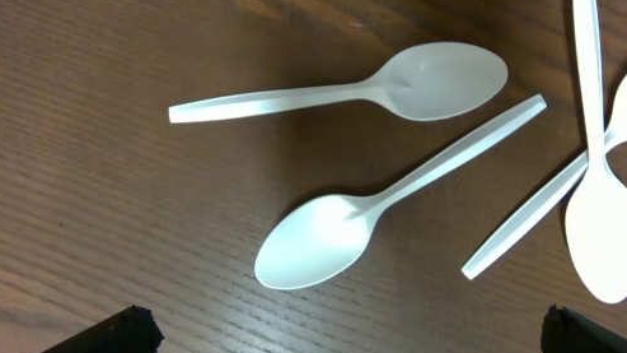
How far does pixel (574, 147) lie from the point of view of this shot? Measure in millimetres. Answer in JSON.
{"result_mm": 203}
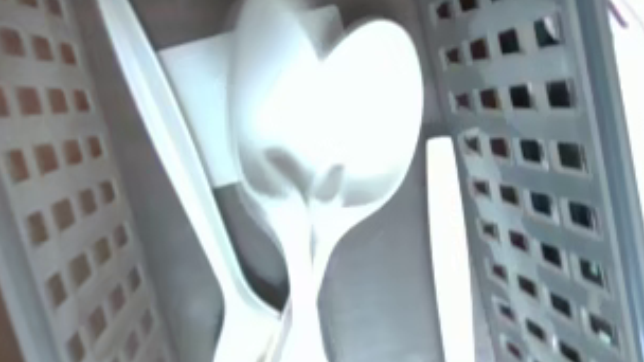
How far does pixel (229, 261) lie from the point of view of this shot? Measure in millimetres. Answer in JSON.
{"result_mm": 216}
